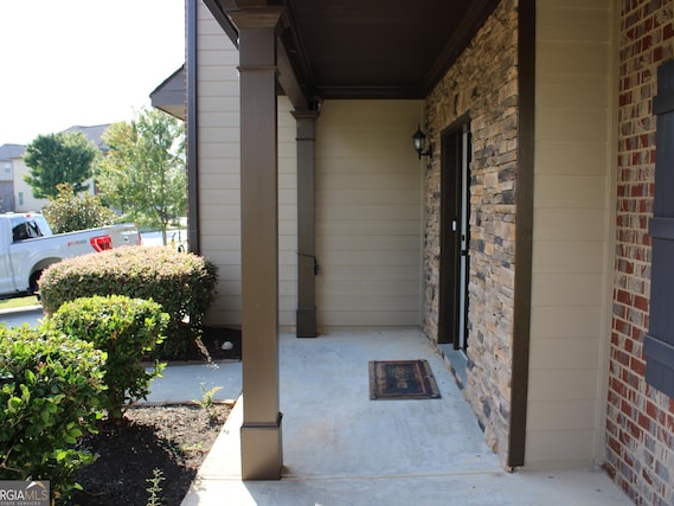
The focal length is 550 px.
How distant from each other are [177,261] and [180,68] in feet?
8.95

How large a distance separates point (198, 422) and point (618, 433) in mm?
2626

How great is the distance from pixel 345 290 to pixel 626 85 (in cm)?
416

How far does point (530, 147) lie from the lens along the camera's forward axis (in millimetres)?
2837

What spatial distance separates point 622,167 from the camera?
2.77 m

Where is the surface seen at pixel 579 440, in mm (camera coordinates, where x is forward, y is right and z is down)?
(2968, 1330, 1024)

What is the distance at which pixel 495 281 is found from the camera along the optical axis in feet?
10.6

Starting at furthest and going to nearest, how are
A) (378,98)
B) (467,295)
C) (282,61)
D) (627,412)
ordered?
(378,98) → (467,295) → (282,61) → (627,412)

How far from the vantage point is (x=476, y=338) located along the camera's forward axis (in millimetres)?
3704

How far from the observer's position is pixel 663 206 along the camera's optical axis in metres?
2.31

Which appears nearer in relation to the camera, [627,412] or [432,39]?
[627,412]

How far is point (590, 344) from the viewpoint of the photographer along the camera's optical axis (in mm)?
2916

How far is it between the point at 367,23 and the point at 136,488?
10.5 feet

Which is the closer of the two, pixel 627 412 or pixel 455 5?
pixel 627 412

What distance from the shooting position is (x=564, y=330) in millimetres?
2914

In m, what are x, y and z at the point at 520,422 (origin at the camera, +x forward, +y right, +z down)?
(2.94, 0.99, 0.92)

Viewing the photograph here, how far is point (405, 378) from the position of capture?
15.3 feet

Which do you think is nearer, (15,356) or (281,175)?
(15,356)

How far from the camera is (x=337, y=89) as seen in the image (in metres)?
6.10

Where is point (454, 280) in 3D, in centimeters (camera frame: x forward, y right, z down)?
(527, 113, 26)

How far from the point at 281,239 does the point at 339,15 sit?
3.13m

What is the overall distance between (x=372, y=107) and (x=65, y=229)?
8544 millimetres

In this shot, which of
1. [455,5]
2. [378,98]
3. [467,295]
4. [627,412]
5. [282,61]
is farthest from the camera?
[378,98]
